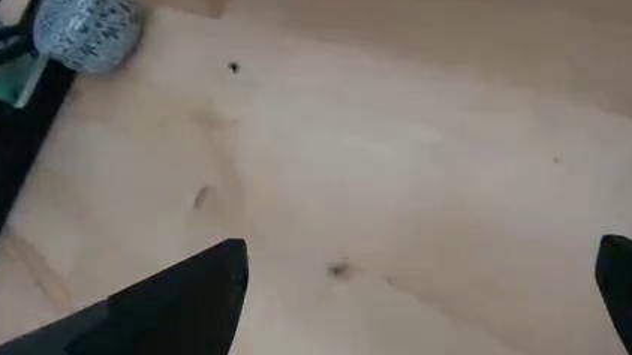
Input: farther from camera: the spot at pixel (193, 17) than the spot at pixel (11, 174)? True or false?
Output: False
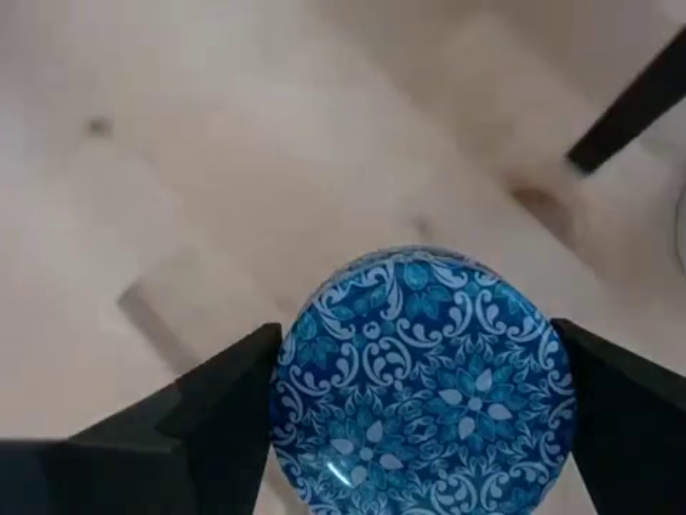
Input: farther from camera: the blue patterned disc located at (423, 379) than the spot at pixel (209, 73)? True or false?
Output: False
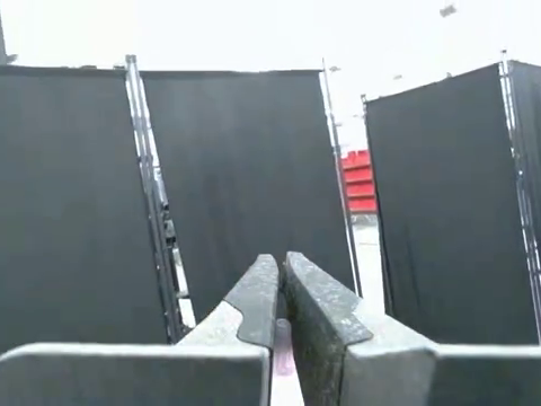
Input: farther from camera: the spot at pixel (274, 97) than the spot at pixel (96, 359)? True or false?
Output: True
